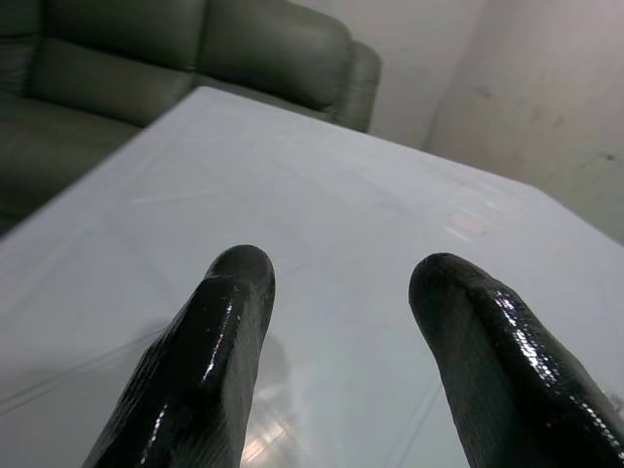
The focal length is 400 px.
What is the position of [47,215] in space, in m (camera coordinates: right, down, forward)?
(-0.160, -0.009, 0.234)

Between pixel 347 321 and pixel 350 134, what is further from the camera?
pixel 350 134

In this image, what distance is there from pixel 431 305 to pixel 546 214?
70.2cm

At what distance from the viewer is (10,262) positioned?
190 mm

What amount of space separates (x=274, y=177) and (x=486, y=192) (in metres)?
0.449

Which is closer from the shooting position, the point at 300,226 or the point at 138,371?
the point at 138,371

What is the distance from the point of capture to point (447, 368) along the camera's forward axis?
8.5 cm

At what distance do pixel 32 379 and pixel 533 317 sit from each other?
0.164 metres

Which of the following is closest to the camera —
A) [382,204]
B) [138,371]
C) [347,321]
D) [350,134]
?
[138,371]

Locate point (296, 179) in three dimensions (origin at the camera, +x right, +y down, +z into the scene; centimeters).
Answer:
(-2.3, -5.7, 43.7)

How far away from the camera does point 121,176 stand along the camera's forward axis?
31.0 cm

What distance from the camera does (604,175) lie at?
955 millimetres

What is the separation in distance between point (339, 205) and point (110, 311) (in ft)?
0.865

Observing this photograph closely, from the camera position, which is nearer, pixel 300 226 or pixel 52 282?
pixel 52 282

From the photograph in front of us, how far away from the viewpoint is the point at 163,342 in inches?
2.51

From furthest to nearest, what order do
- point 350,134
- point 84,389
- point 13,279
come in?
point 350,134
point 13,279
point 84,389

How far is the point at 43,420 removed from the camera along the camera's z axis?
0.132 m

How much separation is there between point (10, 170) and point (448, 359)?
110.4cm

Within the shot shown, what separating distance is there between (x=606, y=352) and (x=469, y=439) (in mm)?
304

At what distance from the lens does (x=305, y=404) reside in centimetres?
17.2

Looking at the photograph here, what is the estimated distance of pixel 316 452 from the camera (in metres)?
0.153

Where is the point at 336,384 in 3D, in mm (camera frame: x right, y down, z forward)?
(9, 72, 188)

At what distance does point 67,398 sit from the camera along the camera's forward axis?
141mm
